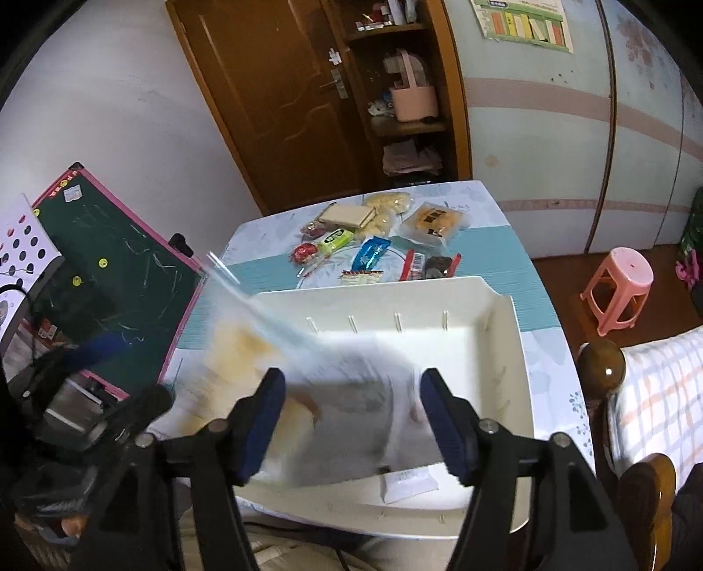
What is the depth value of the spot at pixel x=284, y=229?
Answer:
about 61.3 cm
Verify: the spot at pixel x=290, y=276 has smaller depth from the camera than the small white sachet near x=409, y=481.
Answer:
no
What's the spatial distance between the small white sachet near x=409, y=481 and the blue packet near x=371, y=255?
Answer:
about 33.2 cm
Seen from the camera, which is farther off, the blue packet near x=371, y=255 or the white tray near x=505, y=334?
Answer:
the blue packet
Which is the far one, the cookie bag near x=433, y=222 or the spot at pixel x=238, y=242?
Answer:
the spot at pixel x=238, y=242
How far does the camera sit from the spot at pixel x=470, y=301?
Answer:
about 28.7 cm
